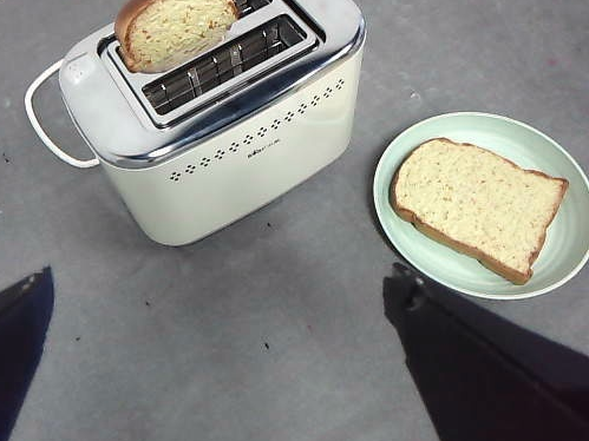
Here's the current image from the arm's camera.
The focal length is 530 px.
> Want to know: the bread at <489, 209> or the toaster at <201, 142>, nearer the gripper tips?
toaster
